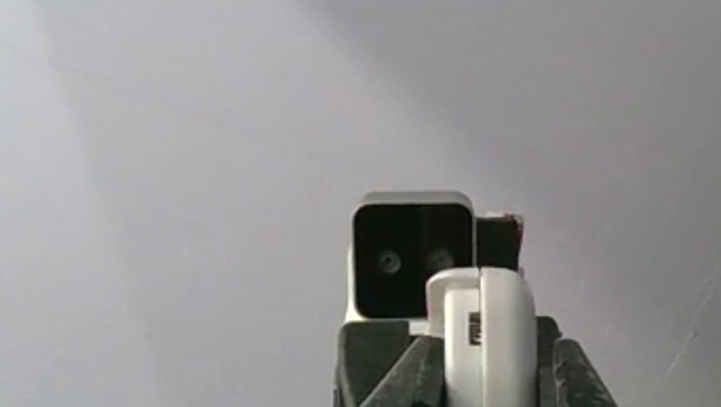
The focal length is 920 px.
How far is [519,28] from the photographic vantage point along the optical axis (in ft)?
2.77

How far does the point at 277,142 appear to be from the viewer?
80.7 cm

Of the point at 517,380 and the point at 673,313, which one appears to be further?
the point at 673,313

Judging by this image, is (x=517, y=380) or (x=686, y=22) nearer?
(x=517, y=380)

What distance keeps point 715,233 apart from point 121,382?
532 mm

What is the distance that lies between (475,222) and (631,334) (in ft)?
1.75

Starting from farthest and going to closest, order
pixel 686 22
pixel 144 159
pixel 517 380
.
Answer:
1. pixel 686 22
2. pixel 144 159
3. pixel 517 380

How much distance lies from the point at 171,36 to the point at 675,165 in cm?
45.9

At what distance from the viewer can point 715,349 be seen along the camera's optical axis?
795mm

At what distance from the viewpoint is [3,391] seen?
2.479 ft

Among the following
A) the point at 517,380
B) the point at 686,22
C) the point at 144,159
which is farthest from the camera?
the point at 686,22

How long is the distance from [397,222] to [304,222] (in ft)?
1.59

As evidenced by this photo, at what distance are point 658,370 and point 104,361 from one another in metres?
0.47

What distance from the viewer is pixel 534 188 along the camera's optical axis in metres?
0.81

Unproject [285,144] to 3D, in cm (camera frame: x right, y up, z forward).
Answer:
(-5.9, 4.9, 80.7)

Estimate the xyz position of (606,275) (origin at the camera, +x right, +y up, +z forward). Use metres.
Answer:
(0.222, -0.064, 0.803)

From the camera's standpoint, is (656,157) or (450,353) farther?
(656,157)

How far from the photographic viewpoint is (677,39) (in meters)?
0.85

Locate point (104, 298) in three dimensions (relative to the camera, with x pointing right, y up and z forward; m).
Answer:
(-0.197, -0.076, 0.774)

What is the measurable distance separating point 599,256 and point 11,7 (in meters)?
0.53

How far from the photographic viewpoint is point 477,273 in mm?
131

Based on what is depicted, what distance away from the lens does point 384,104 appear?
81.9 cm

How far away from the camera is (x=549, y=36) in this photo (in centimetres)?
84.3
